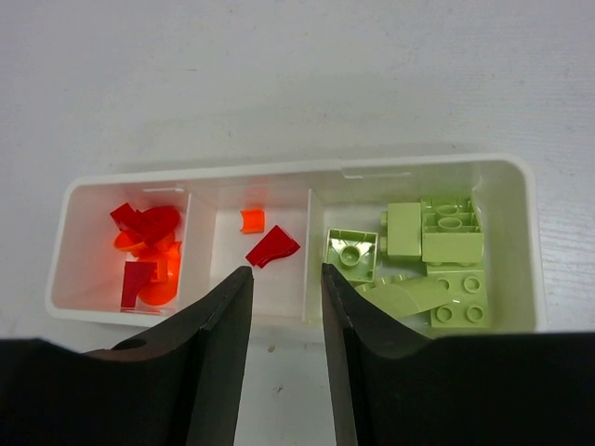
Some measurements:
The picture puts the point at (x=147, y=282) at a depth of 10.4 in.
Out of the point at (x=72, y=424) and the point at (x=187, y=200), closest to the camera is the point at (x=72, y=424).
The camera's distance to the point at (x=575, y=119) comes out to 9.1 in.
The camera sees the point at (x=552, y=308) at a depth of 8.4 in.
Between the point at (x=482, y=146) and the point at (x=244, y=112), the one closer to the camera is the point at (x=482, y=146).
